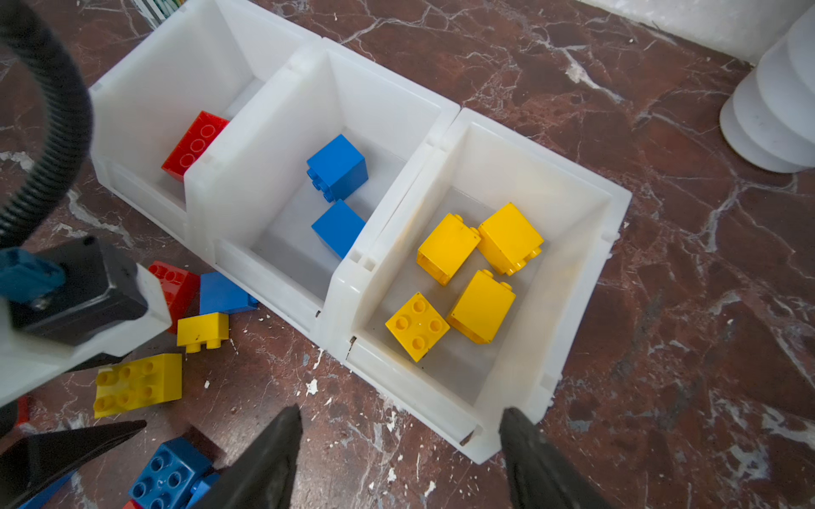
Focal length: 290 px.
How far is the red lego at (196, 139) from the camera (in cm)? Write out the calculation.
Real size ≈ 6.5 cm
Opposite edges: (170, 174), (216, 115)
Size in the image = √((216 − 170)² + (174 − 115)²) = 75 px
Depth = focal length × real size ÷ size in the image = 290 × 6.5 ÷ 75 = 25.1 cm
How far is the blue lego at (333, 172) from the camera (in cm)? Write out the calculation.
Real size ≈ 4.6 cm
Opposite edges: (316, 188), (358, 152)
Size in the image = √((358 − 316)² + (188 − 152)²) = 55 px
Depth = focal length × real size ÷ size in the image = 290 × 4.6 ÷ 55 = 24.3 cm
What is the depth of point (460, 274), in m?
0.245
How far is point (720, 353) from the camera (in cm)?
22.6
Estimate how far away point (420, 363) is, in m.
0.224
